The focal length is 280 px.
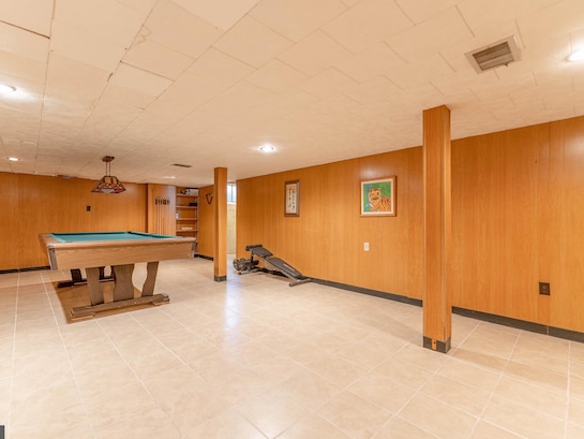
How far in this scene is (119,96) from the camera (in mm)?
2664

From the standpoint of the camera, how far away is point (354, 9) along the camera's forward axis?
1.64 meters

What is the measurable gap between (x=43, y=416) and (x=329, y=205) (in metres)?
5.07

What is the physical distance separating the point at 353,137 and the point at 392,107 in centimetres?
112

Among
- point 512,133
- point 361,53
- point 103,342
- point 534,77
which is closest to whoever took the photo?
point 361,53

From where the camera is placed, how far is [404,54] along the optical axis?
213cm

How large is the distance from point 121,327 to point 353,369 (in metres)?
2.83

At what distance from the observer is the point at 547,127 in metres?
3.60

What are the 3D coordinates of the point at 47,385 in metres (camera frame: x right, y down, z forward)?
(-1.99, 1.35, 2.14)

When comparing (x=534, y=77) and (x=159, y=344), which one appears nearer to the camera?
(x=534, y=77)

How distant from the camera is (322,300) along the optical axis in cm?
491

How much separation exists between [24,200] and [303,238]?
7.39 meters

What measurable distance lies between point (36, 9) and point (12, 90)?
155 centimetres

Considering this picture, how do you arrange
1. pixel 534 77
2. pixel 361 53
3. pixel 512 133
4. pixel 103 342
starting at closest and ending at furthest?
pixel 361 53 < pixel 534 77 < pixel 103 342 < pixel 512 133

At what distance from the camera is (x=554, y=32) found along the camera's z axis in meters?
1.92

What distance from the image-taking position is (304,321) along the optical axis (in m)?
3.84

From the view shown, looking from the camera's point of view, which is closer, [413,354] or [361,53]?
[361,53]

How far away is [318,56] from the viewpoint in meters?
2.11

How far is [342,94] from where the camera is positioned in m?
2.79

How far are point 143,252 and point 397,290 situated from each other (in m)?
4.12

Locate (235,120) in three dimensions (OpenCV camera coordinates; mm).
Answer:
(-709, -1207, 3408)

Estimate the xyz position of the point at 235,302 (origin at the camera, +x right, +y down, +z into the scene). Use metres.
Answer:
(-0.96, 1.37, 4.63)

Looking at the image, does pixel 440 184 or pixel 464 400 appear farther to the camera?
pixel 440 184
